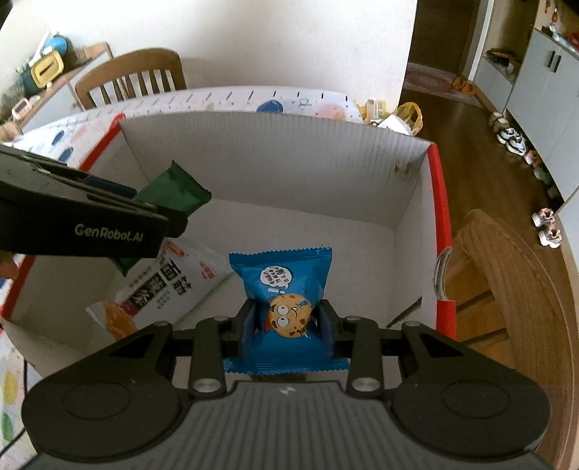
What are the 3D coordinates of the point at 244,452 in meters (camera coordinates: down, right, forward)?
(0.037, -0.007, 0.037)

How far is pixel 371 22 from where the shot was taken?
0.709 m

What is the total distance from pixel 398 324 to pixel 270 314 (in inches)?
3.85

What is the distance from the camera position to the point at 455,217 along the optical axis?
3.731ft

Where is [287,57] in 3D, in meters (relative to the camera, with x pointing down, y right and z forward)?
(-0.723, 0.005, 0.891)

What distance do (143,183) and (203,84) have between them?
99.8 centimetres

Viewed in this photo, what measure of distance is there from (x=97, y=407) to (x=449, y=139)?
1.931 metres

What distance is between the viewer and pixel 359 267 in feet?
0.754

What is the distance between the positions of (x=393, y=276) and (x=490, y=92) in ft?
8.401

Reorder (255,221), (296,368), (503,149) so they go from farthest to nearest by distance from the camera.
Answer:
(503,149), (255,221), (296,368)

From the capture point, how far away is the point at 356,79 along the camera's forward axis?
94.1cm

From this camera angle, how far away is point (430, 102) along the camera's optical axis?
1683mm

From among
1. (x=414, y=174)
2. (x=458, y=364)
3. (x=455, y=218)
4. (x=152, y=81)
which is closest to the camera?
(x=458, y=364)

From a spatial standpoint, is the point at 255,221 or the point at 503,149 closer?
the point at 255,221

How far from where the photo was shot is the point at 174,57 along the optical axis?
55.9 cm

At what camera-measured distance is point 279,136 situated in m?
0.195

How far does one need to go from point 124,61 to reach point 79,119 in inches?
12.76

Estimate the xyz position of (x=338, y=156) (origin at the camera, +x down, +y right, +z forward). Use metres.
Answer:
(-0.064, 0.039, 0.196)

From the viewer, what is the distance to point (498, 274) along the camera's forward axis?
0.228m

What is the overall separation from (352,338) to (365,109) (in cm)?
116.0

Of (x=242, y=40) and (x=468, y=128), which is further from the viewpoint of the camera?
(x=468, y=128)

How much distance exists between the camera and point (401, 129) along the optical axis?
2.941 feet
